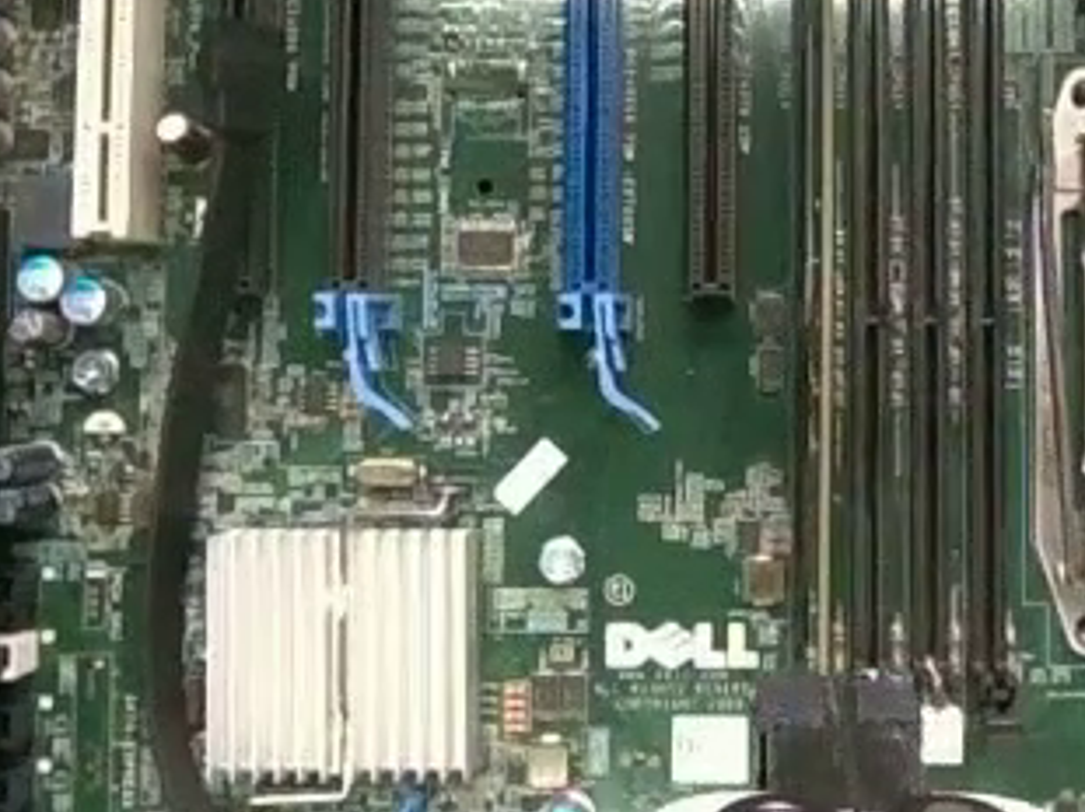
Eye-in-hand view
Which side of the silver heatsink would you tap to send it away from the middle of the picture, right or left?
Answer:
right
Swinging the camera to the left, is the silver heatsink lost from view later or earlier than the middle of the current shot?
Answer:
later
